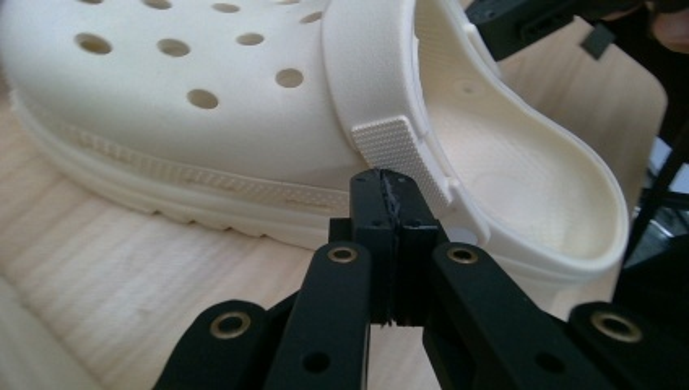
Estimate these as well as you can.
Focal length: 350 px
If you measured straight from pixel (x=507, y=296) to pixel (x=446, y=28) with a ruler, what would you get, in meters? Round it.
0.12m.
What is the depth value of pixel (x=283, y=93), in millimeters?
106mm.
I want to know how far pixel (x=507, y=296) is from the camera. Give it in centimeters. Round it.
6cm.
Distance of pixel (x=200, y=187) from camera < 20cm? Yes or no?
Yes.
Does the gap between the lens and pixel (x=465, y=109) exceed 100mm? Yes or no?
Yes.
